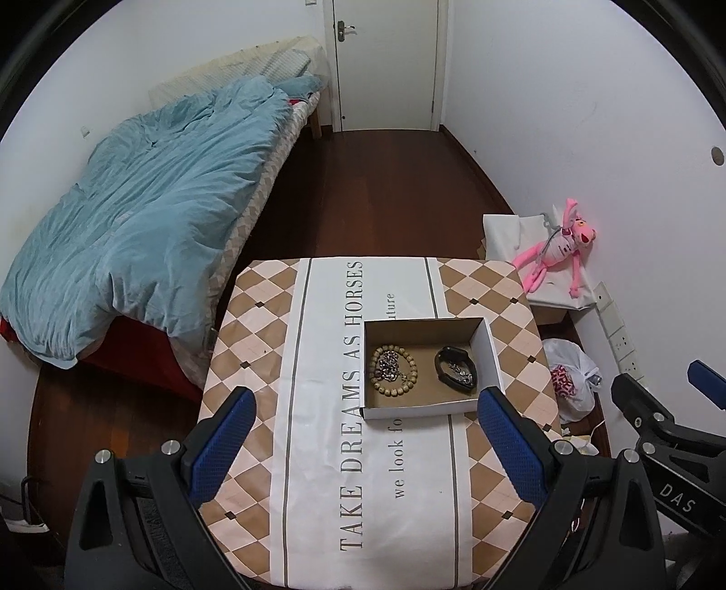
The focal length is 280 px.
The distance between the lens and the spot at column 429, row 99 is 70 inches.
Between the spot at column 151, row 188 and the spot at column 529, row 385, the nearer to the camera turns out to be the spot at column 529, row 385.
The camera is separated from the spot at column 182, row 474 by 2 inches.
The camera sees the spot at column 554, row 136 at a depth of 29 inches.
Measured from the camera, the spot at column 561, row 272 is 32 inches away.
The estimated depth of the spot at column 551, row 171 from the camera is 33 inches.
